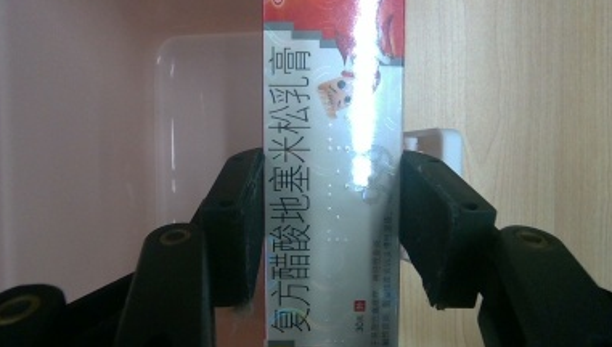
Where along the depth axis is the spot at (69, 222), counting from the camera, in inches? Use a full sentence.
In camera coordinates, the spot at (69, 222) has a depth of 6.8 inches.
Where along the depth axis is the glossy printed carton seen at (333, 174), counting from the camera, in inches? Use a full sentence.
In camera coordinates, the glossy printed carton seen at (333, 174) has a depth of 3.4 inches.
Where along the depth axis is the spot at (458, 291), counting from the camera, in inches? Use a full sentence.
In camera coordinates, the spot at (458, 291) has a depth of 3.0 inches.
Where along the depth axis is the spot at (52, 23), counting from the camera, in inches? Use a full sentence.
In camera coordinates, the spot at (52, 23) has a depth of 6.2 inches.
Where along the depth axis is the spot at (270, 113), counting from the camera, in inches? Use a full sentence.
In camera coordinates, the spot at (270, 113) has a depth of 3.3 inches.
